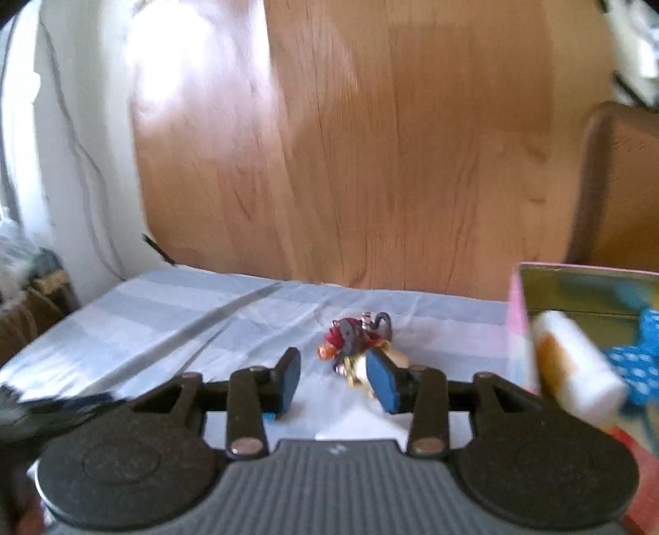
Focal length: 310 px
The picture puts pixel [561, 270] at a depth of 0.253 metres.
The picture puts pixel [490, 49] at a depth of 0.211 metres.
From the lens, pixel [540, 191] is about 0.277 metres away.
